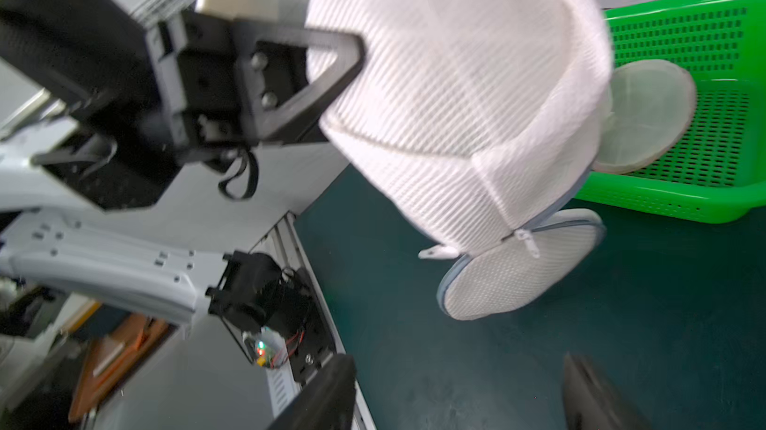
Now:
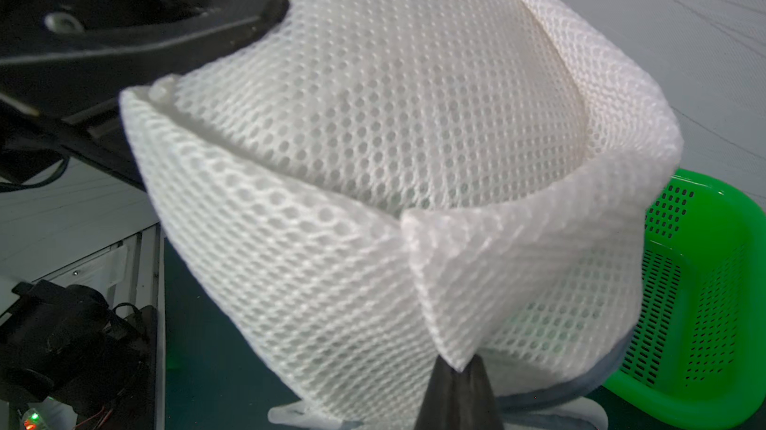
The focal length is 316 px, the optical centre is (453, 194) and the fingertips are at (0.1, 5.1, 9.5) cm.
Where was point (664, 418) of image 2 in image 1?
[743, 204]
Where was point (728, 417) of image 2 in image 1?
out of view
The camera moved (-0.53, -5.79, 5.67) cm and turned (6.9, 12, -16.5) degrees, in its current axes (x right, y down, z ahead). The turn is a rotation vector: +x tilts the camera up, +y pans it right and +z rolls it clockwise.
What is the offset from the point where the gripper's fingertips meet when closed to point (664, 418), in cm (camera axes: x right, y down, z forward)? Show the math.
Match in image 1: (743, 204)
Lens distortion: small, but non-square pixels can throw off triangulation
Depth ≈ 22.9 cm
Right of the camera ≈ 15.2 cm
Down from the camera ≈ 15.3 cm
Offset = (right, down, depth) - fingertips = (15.2, 15.3, 22.9) - (0.1, 5.1, 9.5) = (15.1, 10.2, 13.4) cm
If I closed now, would that point be between the fingertips? no
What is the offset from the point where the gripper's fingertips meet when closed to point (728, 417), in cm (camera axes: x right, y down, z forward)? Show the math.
Match in image 1: out of view, so can't triangulate
Depth ≈ 21.9 cm
Right of the camera ≈ 19.0 cm
Down from the camera ≈ 14.6 cm
Offset = (right, down, depth) - fingertips = (19.0, 14.6, 21.9) - (0.1, 5.1, 9.5) = (18.9, 9.5, 12.4) cm
If I closed now, would that point be between the fingertips? no
